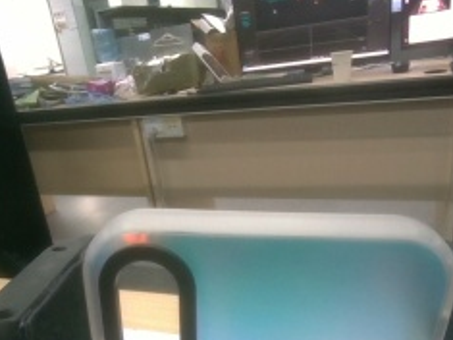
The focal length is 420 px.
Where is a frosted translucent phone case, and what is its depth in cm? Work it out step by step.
Pixel: (322, 292)
Opposite edges: (93, 335), (442, 335)
Size in pixels = 442 - 93 = 349 px
True size: about 6.2 cm
Depth = focal length * true size / size in pixels = 420 * 6.2 / 349 = 7.5 cm
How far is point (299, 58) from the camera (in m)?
1.714
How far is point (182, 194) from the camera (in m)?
1.790
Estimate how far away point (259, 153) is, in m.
1.595
